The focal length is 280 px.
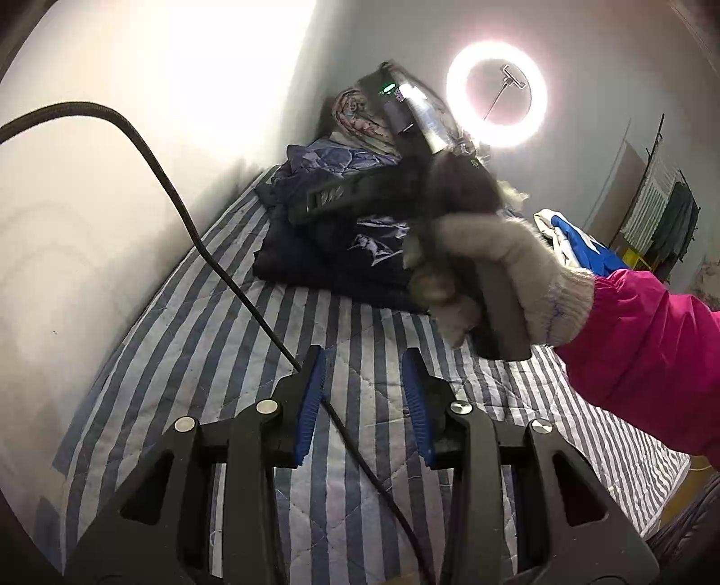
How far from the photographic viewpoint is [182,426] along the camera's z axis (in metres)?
0.061

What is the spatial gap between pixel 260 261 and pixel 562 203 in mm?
2264

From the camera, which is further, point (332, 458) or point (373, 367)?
point (373, 367)

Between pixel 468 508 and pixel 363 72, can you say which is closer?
pixel 468 508

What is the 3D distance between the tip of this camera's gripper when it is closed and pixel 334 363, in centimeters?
9.7

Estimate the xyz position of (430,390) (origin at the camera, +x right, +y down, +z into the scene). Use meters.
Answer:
(0.022, 0.034, 0.084)

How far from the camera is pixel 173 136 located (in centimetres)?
20.8

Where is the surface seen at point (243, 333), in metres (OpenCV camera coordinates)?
(-0.100, 0.040, 0.214)

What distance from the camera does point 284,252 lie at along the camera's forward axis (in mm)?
268

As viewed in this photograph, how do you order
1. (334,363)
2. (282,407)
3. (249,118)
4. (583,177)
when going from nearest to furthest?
(282,407)
(334,363)
(249,118)
(583,177)

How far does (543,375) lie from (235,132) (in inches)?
22.24

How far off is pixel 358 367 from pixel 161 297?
191mm

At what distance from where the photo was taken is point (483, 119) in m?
0.582

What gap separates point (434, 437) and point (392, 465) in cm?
12.7

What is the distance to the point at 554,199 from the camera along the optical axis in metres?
1.687

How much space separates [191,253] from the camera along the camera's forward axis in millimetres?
267

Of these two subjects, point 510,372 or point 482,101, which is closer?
point 510,372

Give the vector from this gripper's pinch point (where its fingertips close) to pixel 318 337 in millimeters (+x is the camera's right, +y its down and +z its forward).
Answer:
(-39, 10, 105)

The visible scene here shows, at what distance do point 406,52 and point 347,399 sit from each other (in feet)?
5.586

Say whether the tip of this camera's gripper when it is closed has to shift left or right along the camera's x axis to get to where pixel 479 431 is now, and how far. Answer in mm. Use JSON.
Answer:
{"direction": "right", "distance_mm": 31}

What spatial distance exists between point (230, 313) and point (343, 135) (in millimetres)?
1094

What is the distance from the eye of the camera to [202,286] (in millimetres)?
236

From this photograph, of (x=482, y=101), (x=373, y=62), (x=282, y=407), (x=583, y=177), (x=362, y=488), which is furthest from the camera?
(x=583, y=177)

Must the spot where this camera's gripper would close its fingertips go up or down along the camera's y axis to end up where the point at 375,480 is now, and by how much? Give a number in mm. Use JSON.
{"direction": "down", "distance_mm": 93}

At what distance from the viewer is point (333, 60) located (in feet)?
2.941

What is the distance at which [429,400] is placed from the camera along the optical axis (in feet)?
0.259

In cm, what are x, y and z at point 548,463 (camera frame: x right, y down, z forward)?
(4.6, 4.4, 4.7)
